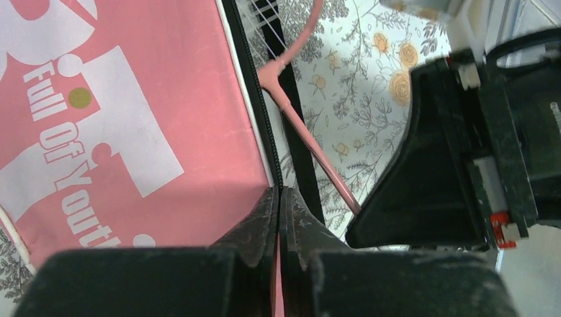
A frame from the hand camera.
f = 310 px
real distance the surface at [438, 208] to the surface at [431, 231]: 0.6 inches
viewer distance to the surface at [431, 231]: 6.9 inches
the surface at [457, 218] observed depth: 6.5 inches
the surface at [300, 74] to the surface at [511, 153] dist: 7.6 inches
